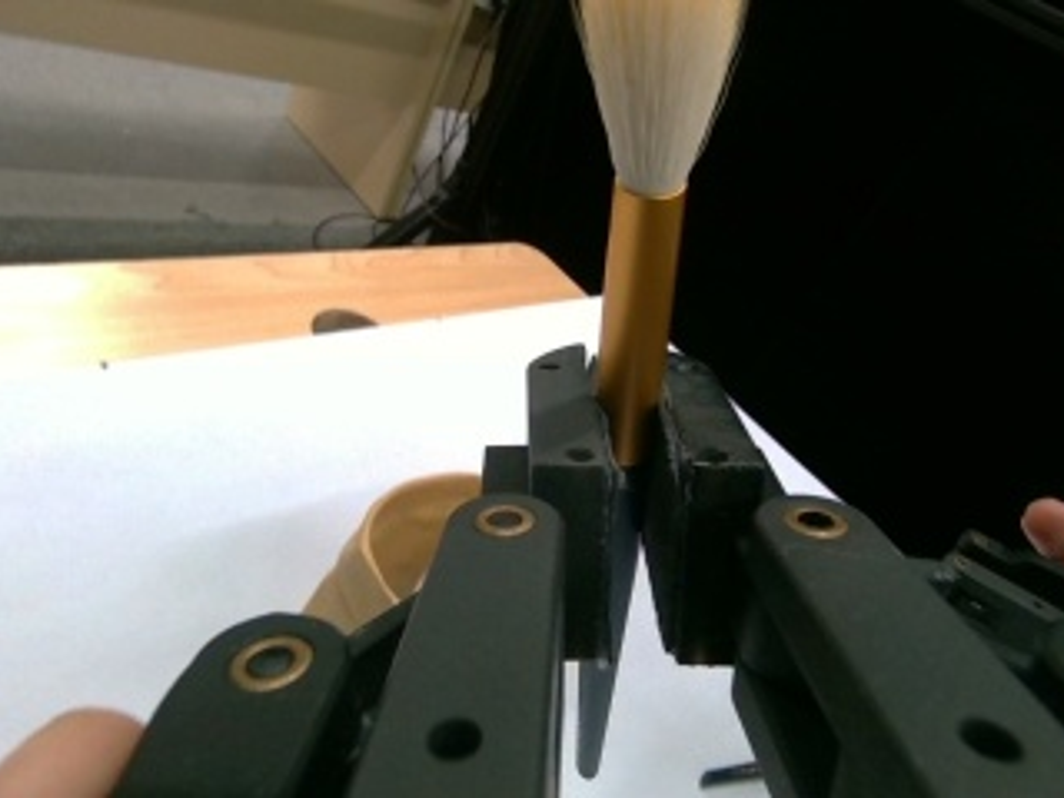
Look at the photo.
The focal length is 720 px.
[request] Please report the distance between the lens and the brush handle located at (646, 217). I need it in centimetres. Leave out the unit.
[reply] 8.4
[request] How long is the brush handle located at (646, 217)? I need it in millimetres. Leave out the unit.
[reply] 34
